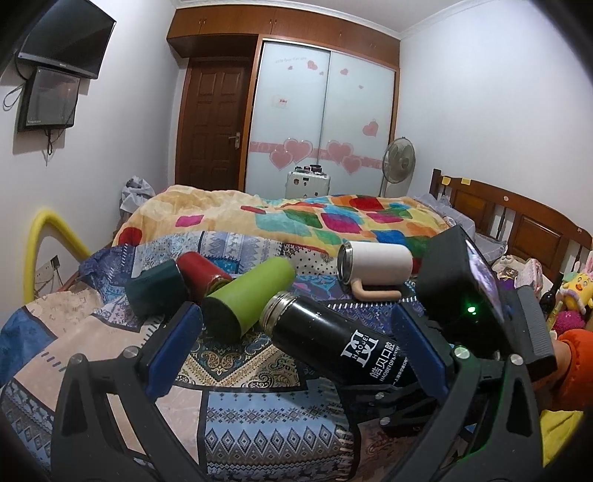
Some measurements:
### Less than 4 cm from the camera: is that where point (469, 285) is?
No

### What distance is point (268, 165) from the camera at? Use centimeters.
Around 212.5 cm

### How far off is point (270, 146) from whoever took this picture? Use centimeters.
Around 205.8 cm

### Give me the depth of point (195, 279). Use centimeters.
Around 30.6 cm

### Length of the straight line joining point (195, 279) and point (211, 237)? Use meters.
Around 0.301 m

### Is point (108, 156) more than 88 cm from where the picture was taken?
Yes

